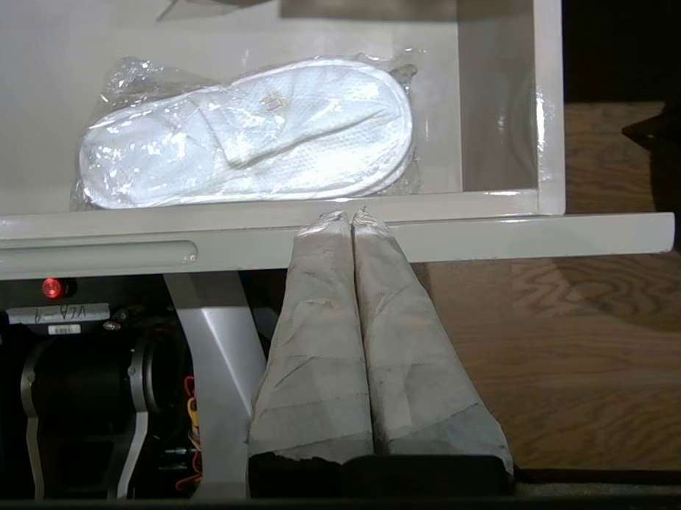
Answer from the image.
1. If I drew a straight line from the surface at (378, 24) to the surface at (66, 264), how long would it be? I need it in cm. A rough figure will do. Digits only.
32
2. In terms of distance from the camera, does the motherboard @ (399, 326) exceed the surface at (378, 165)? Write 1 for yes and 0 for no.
can't see any motherboard
3. how about the wrapped slippers @ (247, 135), is it farther than 50 cm from the camera
Write 1 for yes and 0 for no.
0
